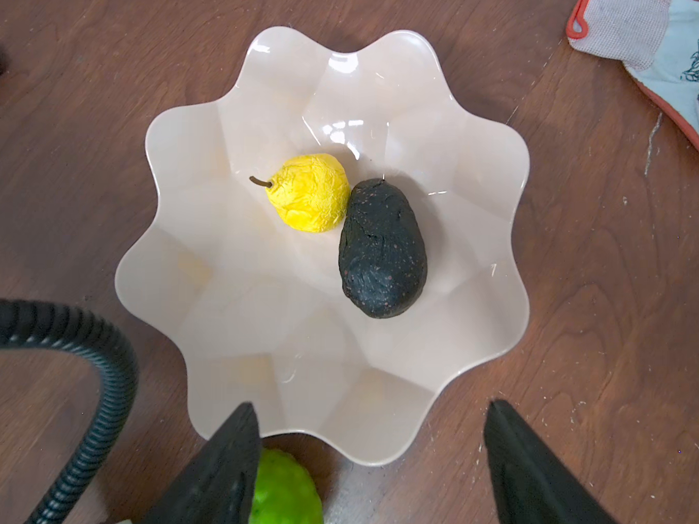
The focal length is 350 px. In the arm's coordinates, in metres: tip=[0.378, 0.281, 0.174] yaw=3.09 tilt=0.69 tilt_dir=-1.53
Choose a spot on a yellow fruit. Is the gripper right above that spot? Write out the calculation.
Yellow fruit: at (310, 192)
Going straight down, the gripper lands at: (385, 352)
Error right in the picture ≈ -0.047 m
Error up in the picture ≈ 0.097 m
Picture right, in the arm's axes = (cos(yaw), sin(yaw)) = (cos(3.09), sin(3.09)) = (-0.999, 0.052)
Picture up, in the arm's axes = (-sin(yaw), cos(yaw)) = (-0.052, -0.999)
Move = error right × picture right + error up × picture up = -0.047 × (-0.999, 0.052) + 0.097 × (-0.052, -0.999) = (0.042, -0.099) m
Goal = tip + move = (0.378, 0.281) + (0.042, -0.099) = (0.420, 0.182) m
Distance to move = √(0.042² + (-0.099)²) = 0.108 m
Lined up (within 0.02 m)? 0.108 ≥ 0.02, so no
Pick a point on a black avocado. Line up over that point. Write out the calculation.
Black avocado: at (382, 248)
Going straight down, the gripper lands at: (385, 352)
Error right in the picture ≈ 0.000 m
Error up in the picture ≈ 0.060 m
Picture right, in the arm's axes = (cos(yaw), sin(yaw)) = (cos(3.09), sin(3.09)) = (-0.999, 0.052)
Picture up, in the arm's axes = (-sin(yaw), cos(yaw)) = (-0.052, -0.999)
Move = error right × picture right + error up × picture up = 0.000 × (-0.999, 0.052) + 0.060 × (-0.052, -0.999) = (-0.003, -0.060) m
Goal = tip + move = (0.378, 0.281) + (-0.003, -0.060) = (0.375, 0.221) m
Distance to move = √((-0.003)² + (-0.060)²) = 0.060 m
Lined up already (within 0.02 m)? 0.060 ≥ 0.02, so no
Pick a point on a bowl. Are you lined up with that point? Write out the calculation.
Bowl: at (502, 178)
Going straight down, the gripper lands at: (385, 352)
Error right in the picture ≈ 0.075 m
Error up in the picture ≈ 0.101 m
Picture right, in the arm's axes = (cos(yaw), sin(yaw)) = (cos(3.09), sin(3.09)) = (-0.999, 0.052)
Picture up, in the arm's axes = (-sin(yaw), cos(yaw)) = (-0.052, -0.999)
Move = error right × picture right + error up × picture up = 0.075 × (-0.999, 0.052) + 0.101 × (-0.052, -0.999) = (-0.080, -0.097) m
Goal = tip + move = (0.378, 0.281) + (-0.080, -0.097) = (0.298, 0.184) m
Distance to move = √((-0.080)² + (-0.097)²) = 0.126 m
Lined up (within 0.02 m)? 0.126 ≥ 0.02, so no
